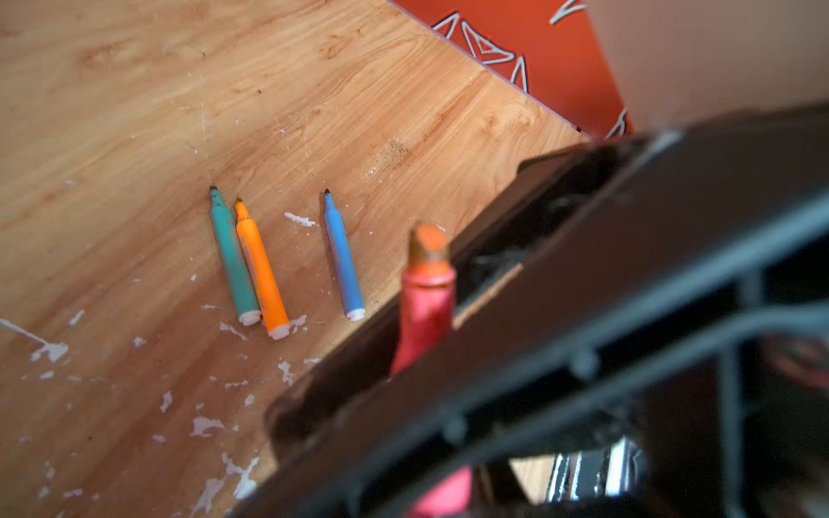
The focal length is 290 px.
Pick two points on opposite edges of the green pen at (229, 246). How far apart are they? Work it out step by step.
Actual span ~ 12.1 cm
Opposite edges: (212, 186), (252, 324)
Span in the image = sqrt((252 - 212)**2 + (324 - 186)**2) = 144 px
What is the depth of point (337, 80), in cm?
36.2
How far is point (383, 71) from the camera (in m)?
0.394
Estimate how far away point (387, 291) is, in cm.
26.5
